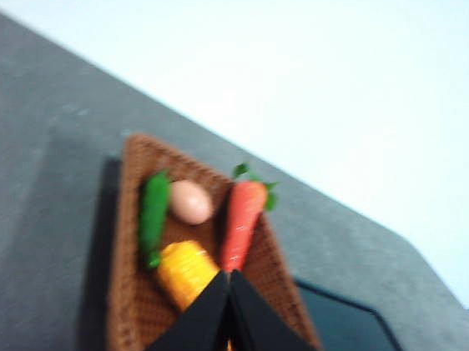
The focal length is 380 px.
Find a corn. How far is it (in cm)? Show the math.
Location: (184, 272)
Opposite edges: (163, 290), (204, 249)
Apparent span = √((204 - 163)² + (290 - 249)²) = 58 px
True span ≈ 5.1 cm
Depth = focal length × true span / apparent span = 380 × 5.1 / 58 = 33.4 cm
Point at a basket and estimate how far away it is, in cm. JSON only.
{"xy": [127, 263], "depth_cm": 26.8}
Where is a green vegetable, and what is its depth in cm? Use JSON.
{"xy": [153, 213], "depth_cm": 39.0}
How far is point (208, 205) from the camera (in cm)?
46.7
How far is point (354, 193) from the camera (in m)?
1.005
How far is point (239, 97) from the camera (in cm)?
82.7
